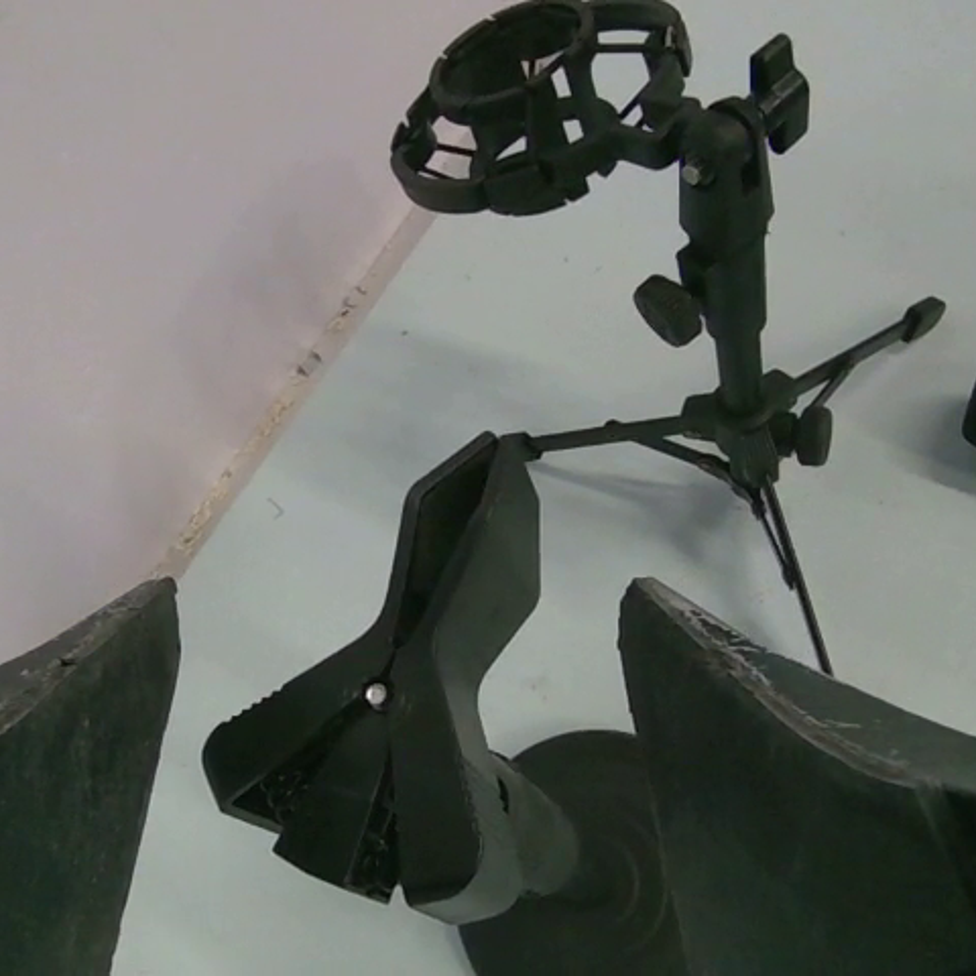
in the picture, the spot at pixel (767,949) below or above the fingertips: Below.
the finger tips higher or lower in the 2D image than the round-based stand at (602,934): Higher.
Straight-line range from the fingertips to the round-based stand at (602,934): 0.21 m.
